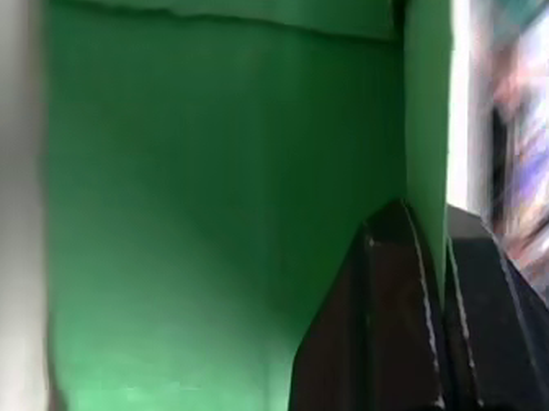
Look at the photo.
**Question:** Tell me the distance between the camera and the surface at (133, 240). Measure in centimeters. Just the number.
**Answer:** 10.3

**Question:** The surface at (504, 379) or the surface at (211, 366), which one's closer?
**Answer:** surface at (504, 379)

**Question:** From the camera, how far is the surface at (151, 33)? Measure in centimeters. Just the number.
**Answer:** 10.2

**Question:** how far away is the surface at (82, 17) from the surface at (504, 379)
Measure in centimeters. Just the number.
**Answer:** 7.8

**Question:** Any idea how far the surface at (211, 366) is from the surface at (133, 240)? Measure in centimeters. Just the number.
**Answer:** 2.5

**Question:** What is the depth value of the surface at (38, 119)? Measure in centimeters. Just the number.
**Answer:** 9.5

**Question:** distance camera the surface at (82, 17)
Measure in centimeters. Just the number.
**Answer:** 9.8

